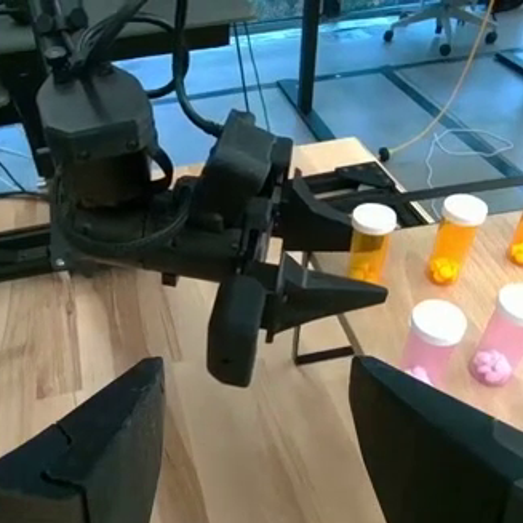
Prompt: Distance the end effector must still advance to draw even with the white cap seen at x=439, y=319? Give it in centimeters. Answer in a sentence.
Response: Along where the gripper points, the separation between its tips and the white cap seen at x=439, y=319 is 14.7 cm.

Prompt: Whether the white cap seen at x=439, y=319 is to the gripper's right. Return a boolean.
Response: true

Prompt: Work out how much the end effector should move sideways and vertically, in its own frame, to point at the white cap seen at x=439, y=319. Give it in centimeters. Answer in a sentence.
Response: The gripper should go 10.3 cm to the right and 5.3 cm down.

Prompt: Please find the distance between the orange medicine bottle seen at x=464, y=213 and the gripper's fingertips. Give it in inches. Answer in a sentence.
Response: The orange medicine bottle seen at x=464, y=213 lies roughly 10.7 in from the fingertips.

